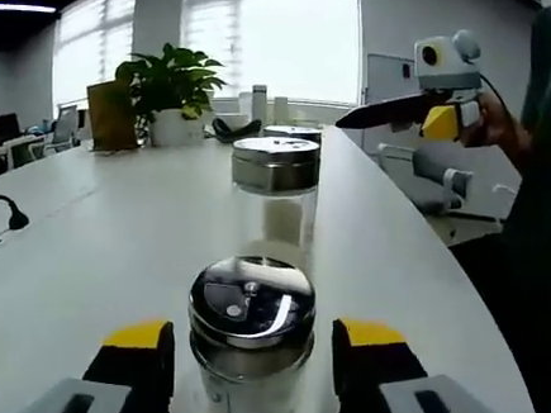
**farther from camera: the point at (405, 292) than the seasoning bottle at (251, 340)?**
yep

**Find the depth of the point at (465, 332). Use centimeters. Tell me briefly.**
The point at (465, 332) is at a depth of 15.5 centimeters.

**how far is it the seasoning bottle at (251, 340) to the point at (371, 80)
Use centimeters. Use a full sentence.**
The real-world distance between the seasoning bottle at (251, 340) and the point at (371, 80) is approximately 219.9 centimeters.

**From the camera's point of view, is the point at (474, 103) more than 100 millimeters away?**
yep

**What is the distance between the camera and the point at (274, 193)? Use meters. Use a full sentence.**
The distance from the camera to the point at (274, 193) is 0.141 meters.

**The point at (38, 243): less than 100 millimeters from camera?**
nope

